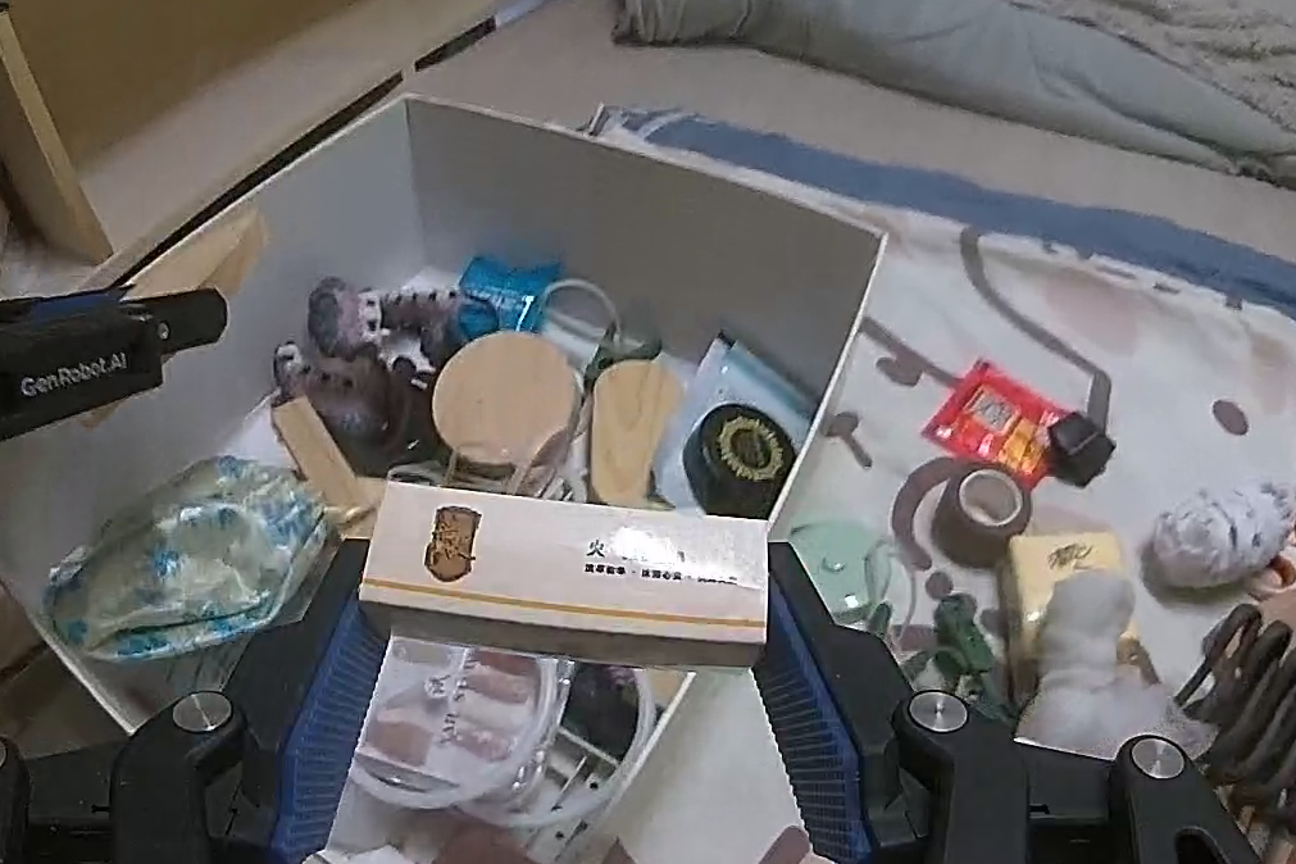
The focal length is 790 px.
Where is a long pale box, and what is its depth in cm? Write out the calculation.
Location: (571, 586)
Edge pixels: (367, 559), (766, 600)
Size in pixels = sqrt((766 - 367)^2 + (600 - 559)^2) = 401 px
Real size ≈ 5.3 cm
Depth = focal length * real size / size in pixels = 790 * 5.3 / 401 = 10.4 cm
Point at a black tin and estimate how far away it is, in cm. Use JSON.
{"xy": [744, 458], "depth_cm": 32.3}
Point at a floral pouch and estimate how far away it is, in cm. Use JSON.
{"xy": [192, 554], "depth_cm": 24.6}
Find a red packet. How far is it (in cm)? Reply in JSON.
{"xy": [1000, 426], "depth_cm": 35.1}
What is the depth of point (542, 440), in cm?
33.7
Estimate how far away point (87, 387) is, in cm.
16.1
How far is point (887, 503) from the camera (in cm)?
33.9
